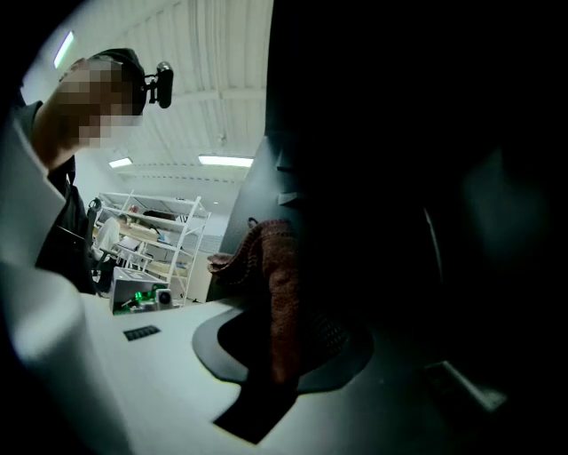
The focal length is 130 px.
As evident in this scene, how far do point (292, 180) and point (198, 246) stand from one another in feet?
8.971

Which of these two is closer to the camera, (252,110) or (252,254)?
(252,254)

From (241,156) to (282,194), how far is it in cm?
212.4

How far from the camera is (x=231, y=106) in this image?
1.495 metres

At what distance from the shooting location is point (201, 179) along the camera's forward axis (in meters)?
2.892

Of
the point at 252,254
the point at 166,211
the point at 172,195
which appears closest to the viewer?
the point at 252,254

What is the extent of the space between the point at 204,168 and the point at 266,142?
10.319 feet

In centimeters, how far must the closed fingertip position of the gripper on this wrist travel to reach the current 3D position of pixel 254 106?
229.0

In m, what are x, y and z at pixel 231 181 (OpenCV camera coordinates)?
(-1.249, -1.022, 2.895)

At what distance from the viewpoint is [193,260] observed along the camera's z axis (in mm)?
2137

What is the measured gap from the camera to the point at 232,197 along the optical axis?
10.534 ft

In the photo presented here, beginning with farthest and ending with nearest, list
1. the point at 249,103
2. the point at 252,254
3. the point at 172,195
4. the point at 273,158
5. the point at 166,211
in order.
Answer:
the point at 172,195, the point at 166,211, the point at 249,103, the point at 273,158, the point at 252,254

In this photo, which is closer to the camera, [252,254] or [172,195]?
[252,254]

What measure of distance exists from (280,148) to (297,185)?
86 mm

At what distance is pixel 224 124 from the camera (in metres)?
1.752

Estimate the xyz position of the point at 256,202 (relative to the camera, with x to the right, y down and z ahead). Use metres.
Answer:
(-0.035, -0.029, 0.159)

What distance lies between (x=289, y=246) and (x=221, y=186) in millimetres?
3420

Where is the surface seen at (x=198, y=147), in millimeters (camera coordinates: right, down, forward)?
(-1686, -1513, 2117)

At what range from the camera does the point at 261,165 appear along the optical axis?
0.188m

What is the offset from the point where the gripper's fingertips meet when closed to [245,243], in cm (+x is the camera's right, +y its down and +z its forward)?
(-2.7, -3.8, 0.4)

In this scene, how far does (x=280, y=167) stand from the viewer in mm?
184

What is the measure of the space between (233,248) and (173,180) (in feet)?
13.717

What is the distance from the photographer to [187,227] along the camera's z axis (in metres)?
1.857

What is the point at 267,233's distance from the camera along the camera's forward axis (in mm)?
108

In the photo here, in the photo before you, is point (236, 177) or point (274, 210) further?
point (236, 177)
